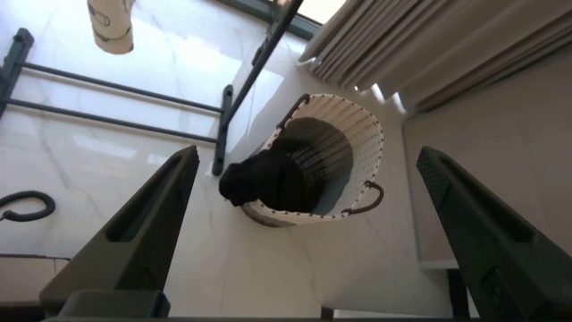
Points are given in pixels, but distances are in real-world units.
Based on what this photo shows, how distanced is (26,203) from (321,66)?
47.94 inches

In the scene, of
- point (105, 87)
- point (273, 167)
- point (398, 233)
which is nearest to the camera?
point (273, 167)

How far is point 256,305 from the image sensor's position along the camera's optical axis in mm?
1023

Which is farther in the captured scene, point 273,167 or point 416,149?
point 416,149

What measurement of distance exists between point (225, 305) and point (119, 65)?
0.924 metres

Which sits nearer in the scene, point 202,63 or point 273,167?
point 273,167

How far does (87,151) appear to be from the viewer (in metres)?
0.921

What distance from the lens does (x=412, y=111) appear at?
5.343 ft

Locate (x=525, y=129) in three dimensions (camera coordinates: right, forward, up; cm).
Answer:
(96.7, 114.4, 12.5)

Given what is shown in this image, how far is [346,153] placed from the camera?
41.88 inches

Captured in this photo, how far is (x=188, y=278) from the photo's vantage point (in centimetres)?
95.0

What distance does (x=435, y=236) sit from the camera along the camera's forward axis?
136.7 centimetres

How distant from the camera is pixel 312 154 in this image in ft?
3.804

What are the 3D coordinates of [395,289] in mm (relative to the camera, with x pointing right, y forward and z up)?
(505, 1302, -587)

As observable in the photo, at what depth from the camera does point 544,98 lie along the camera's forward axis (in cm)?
110.7

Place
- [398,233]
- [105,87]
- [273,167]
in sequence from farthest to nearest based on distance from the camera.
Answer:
1. [398,233]
2. [105,87]
3. [273,167]

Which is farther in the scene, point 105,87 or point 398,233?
point 398,233

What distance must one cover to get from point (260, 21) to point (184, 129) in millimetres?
648

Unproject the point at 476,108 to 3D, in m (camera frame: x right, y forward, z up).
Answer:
(0.883, 1.312, 0.238)

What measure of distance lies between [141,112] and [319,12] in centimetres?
95.3

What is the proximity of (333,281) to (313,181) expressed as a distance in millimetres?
421

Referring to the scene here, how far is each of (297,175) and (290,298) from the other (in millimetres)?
473

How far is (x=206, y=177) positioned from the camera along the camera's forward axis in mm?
1068
